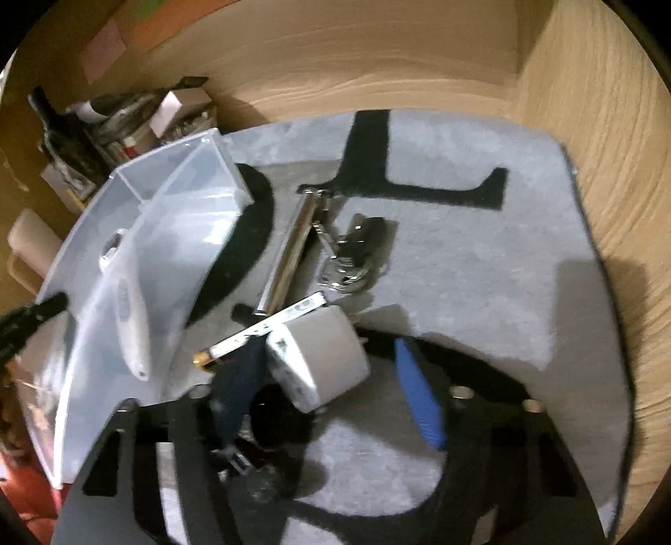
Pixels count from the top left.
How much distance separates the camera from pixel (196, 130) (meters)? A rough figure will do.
0.28
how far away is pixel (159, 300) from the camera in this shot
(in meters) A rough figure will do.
0.18
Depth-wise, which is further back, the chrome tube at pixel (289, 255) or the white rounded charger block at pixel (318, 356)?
chrome tube
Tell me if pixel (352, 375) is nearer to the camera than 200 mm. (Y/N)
Y.
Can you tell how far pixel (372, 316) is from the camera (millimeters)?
138
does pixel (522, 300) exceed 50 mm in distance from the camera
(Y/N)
Y.
